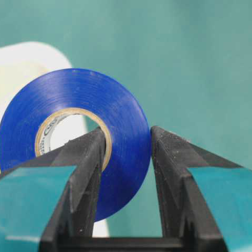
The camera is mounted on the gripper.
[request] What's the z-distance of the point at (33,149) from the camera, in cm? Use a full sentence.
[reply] The point at (33,149) is at a depth of 14.7 cm.
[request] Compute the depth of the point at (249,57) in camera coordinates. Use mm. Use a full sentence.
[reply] The distance from the camera to the point at (249,57) is 263 mm.
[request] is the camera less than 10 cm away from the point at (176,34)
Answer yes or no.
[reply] no
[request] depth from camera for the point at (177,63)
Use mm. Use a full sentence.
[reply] In this image, the depth of the point at (177,63) is roughly 269 mm.
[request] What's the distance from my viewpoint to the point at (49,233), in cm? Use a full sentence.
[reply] The estimated depth of the point at (49,233) from the camera is 7.0 cm.
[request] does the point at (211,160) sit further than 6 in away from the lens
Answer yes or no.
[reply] no
